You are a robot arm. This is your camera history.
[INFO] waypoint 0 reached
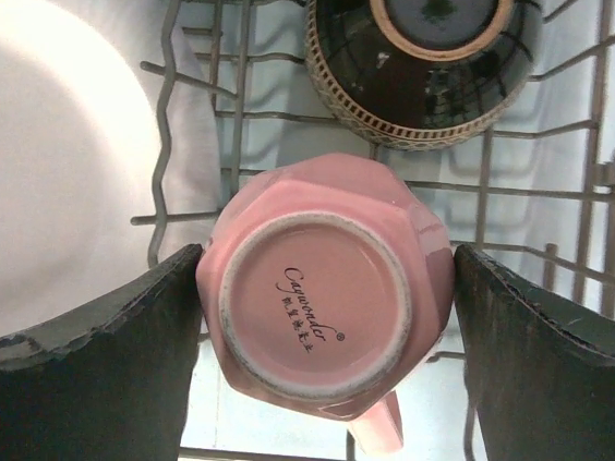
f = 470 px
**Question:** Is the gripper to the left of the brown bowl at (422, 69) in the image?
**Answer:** Yes

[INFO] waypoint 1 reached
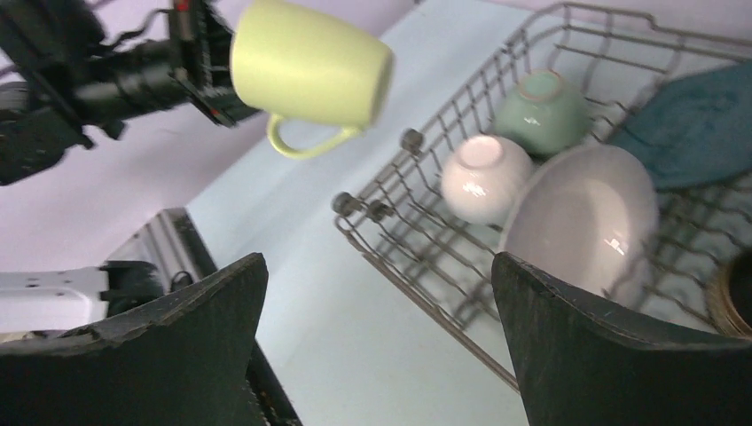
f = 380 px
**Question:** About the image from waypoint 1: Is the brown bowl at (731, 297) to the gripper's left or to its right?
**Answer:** Right

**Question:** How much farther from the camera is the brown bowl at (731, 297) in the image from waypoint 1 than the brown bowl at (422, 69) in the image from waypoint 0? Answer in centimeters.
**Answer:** 13.1 centimetres

